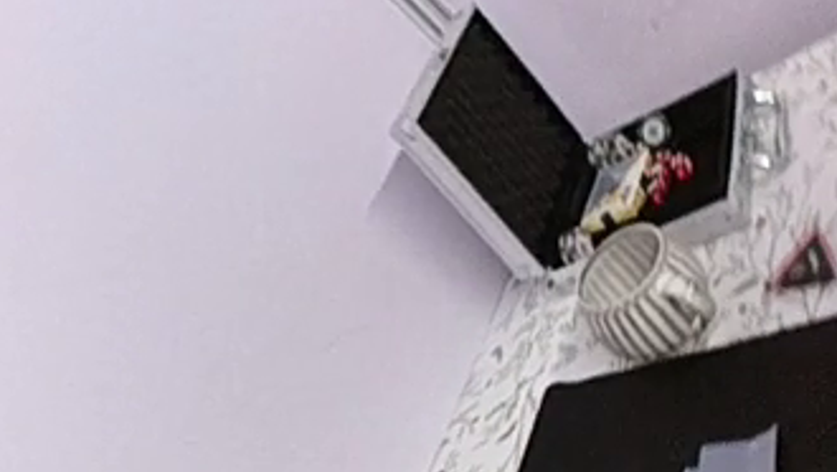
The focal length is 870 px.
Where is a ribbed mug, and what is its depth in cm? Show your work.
Position in the image: (642, 295)
Endpoints: (605, 346), (683, 248)
Apparent size = sqrt((683 - 605)^2 + (346 - 248)^2) = 125 px
Physical size ≈ 9.4 cm
Depth = focal length * physical size / apparent size = 870 * 9.4 / 125 = 65.4 cm
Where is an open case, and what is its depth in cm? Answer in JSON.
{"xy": [523, 143], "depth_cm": 84.7}
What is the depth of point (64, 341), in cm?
62.8
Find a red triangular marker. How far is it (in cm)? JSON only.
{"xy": [807, 262], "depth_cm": 57.2}
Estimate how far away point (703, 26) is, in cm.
85.9
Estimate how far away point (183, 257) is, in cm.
71.2
